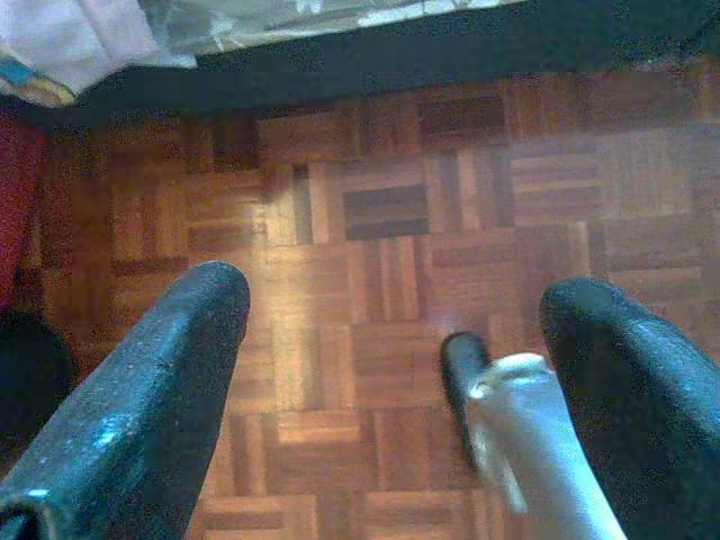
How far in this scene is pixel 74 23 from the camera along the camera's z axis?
1.216 feet

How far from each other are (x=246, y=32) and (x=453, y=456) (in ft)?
1.967

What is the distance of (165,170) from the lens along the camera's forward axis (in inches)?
27.78

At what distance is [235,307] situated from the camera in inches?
3.74

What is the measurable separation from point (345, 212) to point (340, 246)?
0.053 metres

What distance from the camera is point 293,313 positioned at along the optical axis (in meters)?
0.681

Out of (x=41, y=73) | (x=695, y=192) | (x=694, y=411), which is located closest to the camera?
(x=694, y=411)

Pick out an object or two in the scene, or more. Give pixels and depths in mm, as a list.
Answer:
- wooden parquet floor [395,224]: 669 mm

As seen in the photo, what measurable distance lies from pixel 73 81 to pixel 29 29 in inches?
2.87

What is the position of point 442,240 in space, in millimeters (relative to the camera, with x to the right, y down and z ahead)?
(117, -41, 662)

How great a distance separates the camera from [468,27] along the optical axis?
493mm

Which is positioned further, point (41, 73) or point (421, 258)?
point (421, 258)

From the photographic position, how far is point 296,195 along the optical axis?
0.685m

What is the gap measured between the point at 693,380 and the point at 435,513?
26.94 inches

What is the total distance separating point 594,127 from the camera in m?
0.644

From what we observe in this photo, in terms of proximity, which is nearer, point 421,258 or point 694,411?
point 694,411

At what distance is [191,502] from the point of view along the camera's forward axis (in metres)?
0.071

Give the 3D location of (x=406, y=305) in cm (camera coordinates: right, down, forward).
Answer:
(6.5, 5.4, 66.4)
